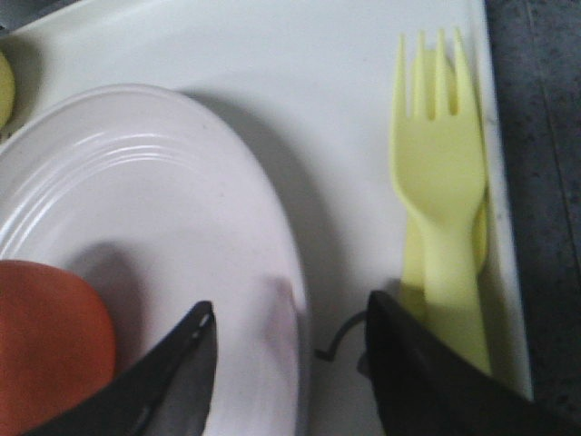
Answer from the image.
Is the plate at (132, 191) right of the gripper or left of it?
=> It's left for the plate at (132, 191).
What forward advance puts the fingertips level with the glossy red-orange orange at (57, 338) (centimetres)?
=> 2.6 cm or so.
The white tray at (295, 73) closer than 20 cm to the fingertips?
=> Yes
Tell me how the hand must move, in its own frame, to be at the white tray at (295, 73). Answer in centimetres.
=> The gripper should go 0.1 cm to the right, 6.0 cm up and 7.6 cm forward.
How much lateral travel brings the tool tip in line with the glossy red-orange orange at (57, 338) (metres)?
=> 0.078 m to the left, approximately.
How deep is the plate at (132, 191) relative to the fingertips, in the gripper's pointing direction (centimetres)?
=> The plate at (132, 191): 8.5 cm.
